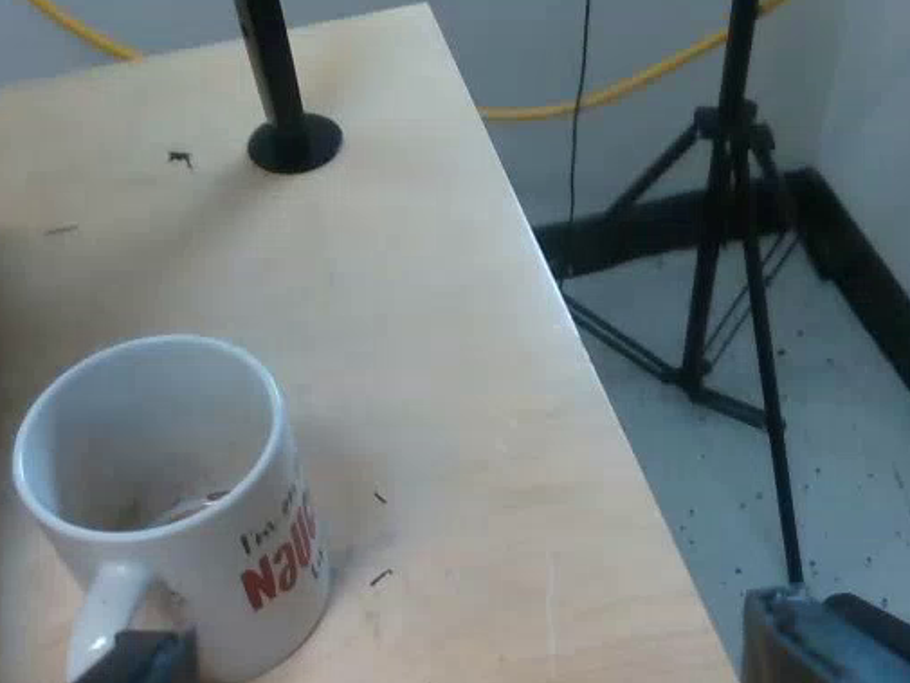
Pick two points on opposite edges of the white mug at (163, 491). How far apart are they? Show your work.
True span ≈ 11.7 cm
Edges: (123, 345), (216, 682)
Span in pixels = √((216 − 123)² + (682 − 345)²) = 350 px
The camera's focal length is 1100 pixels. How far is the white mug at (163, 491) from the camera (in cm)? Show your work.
Depth = focal length × true span ÷ span in pixels = 1100 × 11.7 ÷ 350 = 36.8 cm
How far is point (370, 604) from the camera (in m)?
0.398
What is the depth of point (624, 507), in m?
0.418
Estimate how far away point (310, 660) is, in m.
0.386
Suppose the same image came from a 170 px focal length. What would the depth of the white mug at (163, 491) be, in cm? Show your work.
Depth = focal length × true span ÷ span in pixels = 170 × 11.7 ÷ 350 = 5.7 cm
